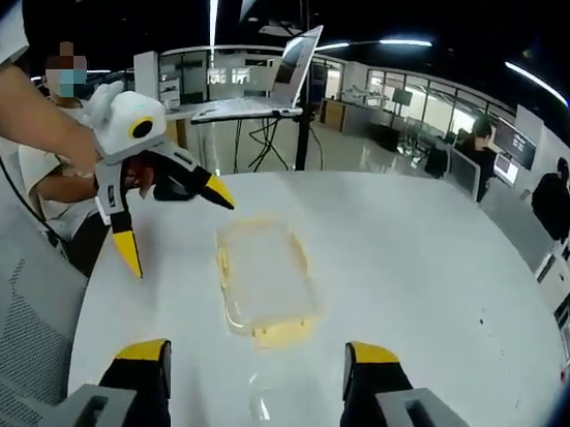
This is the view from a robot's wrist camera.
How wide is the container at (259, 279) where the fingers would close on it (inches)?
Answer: 4.4 inches.
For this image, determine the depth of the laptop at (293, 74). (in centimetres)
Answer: 45.2 centimetres.
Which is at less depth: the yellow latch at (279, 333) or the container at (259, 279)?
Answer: The yellow latch.
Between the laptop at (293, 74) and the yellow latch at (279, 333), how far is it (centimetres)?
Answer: 59.0 centimetres.
